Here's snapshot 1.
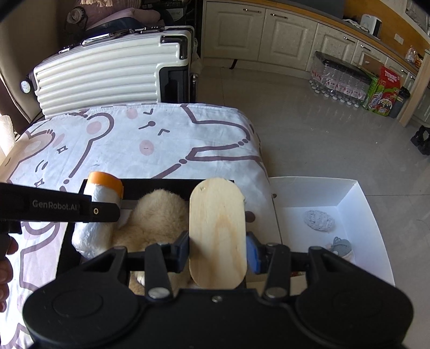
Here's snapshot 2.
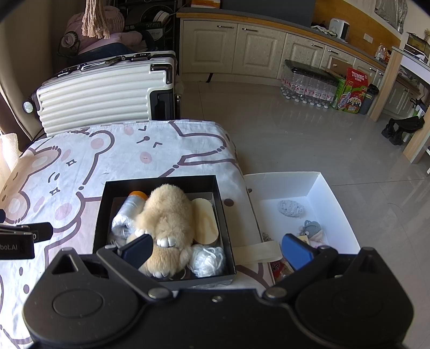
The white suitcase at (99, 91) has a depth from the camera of 46.1 cm.
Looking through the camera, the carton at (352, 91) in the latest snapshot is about 116.9 cm away.
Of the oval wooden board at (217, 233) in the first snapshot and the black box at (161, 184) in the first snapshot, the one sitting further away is the black box.
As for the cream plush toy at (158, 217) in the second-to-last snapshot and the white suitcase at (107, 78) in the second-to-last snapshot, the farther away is the white suitcase.
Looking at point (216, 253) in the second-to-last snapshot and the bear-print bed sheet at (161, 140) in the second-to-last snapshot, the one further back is the bear-print bed sheet at (161, 140) in the second-to-last snapshot.
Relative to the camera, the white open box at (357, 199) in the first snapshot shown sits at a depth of 43.2 cm.
